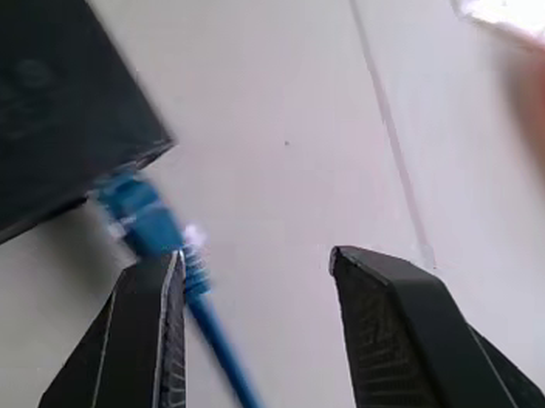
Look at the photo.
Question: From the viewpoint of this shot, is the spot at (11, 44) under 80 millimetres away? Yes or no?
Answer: no

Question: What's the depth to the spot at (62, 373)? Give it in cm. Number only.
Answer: 6.5

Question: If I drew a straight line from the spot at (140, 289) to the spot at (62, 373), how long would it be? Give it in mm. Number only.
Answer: 17

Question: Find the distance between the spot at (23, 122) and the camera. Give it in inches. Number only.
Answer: 4.6

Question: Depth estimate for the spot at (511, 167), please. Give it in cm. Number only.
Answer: 32.9

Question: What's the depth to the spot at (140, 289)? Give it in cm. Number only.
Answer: 7.9

